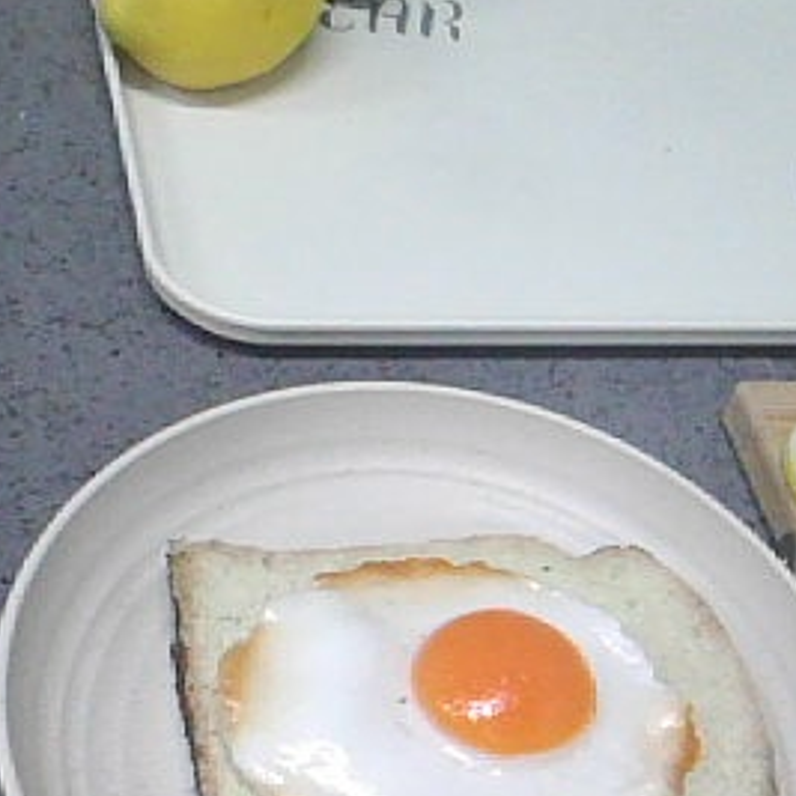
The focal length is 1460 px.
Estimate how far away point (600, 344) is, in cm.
46.4
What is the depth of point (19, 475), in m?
0.372
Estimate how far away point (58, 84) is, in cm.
48.8
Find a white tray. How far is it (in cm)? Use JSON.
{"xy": [547, 138], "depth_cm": 54.5}
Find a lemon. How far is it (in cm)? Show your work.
Pixel: (210, 13)
Opposite edges: (99, 13), (317, 13)
Size in pixels = 317 - 99 = 218 px
Real size ~ 7.2 cm
Distance from the camera = focal length * real size / size in pixels = 1460 * 7.2 / 218 = 48.2 cm
